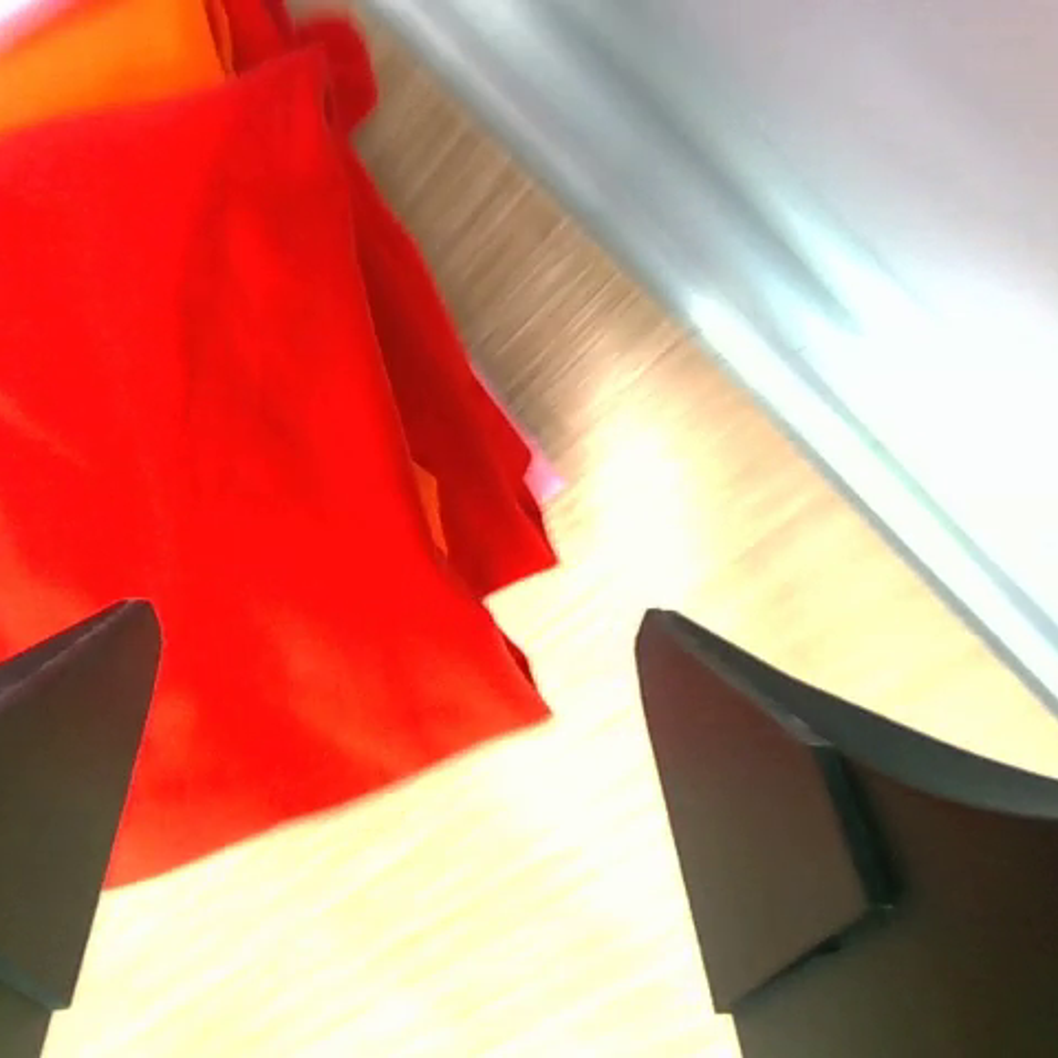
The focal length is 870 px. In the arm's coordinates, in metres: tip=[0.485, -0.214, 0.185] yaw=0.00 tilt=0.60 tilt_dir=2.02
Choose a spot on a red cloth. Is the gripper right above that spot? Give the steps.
Red cloth: at (65, 375)
Spot straight below the gripper: (504, 471)
Error right in the image ≈ -0.109 m
Error up in the image ≈ 0.029 m
Image right, in the arm's axes = (cos(yaw), sin(yaw)) = (cos(0.00), sin(0.00)) = (1.000, 0.000)
Image up, in the arm's axes = (-sin(yaw), cos(yaw)) = (0.000, 1.000)
Move = error right × image right + error up × image up = -0.109 × (1.000, 0.000) + 0.029 × (0.000, 1.000) = (-0.109, 0.029) m
New position = tip + move = (0.485, -0.214) + (-0.109, 0.029) = (0.376, -0.185) m
Length of the move = √((-0.109)² + 0.029²) = 0.113 m
Lined up (within 0.02 m)? 0.113 ≥ 0.02, so no
